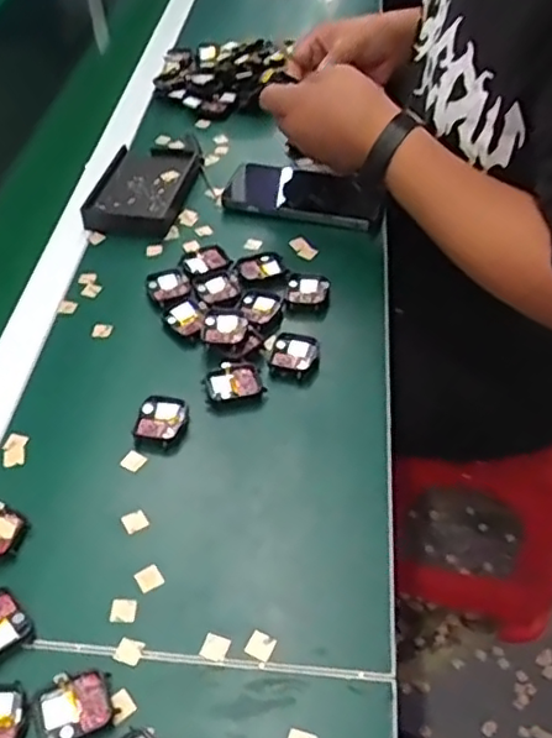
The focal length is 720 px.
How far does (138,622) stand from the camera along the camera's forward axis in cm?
43.9

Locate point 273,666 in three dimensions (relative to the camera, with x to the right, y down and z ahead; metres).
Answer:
(-0.001, 0.177, 0.416)

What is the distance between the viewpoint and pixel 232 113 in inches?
35.63

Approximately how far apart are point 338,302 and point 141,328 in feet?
0.583

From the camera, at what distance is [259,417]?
0.563m

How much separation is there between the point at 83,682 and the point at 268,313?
345 millimetres

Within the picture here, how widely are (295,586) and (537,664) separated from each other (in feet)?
2.858

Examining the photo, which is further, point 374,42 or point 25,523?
point 374,42

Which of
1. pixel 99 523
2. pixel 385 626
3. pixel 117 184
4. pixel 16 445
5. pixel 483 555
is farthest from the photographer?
pixel 483 555

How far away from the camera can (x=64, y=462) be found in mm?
530

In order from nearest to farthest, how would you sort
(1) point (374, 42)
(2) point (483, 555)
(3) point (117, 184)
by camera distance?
(3) point (117, 184) → (1) point (374, 42) → (2) point (483, 555)

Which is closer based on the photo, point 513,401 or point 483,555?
point 513,401

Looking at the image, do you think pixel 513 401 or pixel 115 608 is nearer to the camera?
pixel 115 608

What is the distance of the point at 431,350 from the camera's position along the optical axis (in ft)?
2.873

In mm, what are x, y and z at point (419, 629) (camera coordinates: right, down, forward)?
(245, 446, 1215)

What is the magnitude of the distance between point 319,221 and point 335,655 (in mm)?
444

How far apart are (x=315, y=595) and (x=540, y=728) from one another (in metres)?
0.816

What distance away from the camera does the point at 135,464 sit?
1.722 ft

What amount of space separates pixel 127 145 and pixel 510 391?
1.744 feet

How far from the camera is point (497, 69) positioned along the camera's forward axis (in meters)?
0.588

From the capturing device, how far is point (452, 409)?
921 millimetres

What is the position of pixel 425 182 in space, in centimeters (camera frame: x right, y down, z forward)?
(12.7, -15.8, 63.3)

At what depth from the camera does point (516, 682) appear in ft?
3.716
